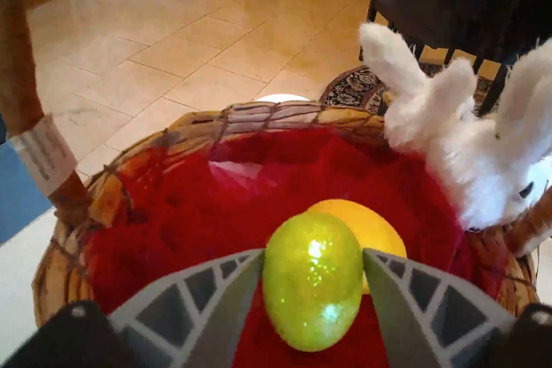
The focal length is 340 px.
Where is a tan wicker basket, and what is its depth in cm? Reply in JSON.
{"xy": [65, 278], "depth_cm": 12.7}
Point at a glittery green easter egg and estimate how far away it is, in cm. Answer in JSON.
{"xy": [312, 278], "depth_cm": 11.0}
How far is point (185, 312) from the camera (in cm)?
8.5
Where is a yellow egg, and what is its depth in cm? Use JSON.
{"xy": [375, 224], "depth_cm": 15.3}
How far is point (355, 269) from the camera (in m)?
0.12
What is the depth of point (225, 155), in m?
0.22
